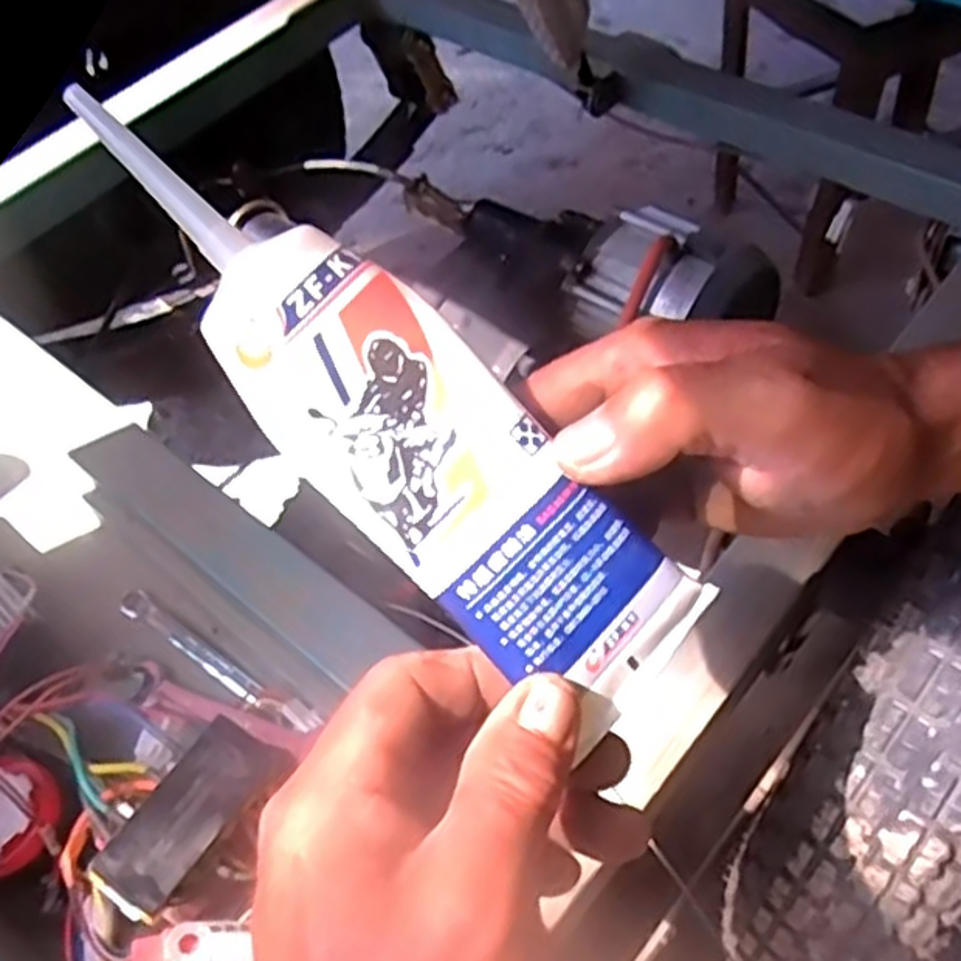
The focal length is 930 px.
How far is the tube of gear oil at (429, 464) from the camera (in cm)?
24.6
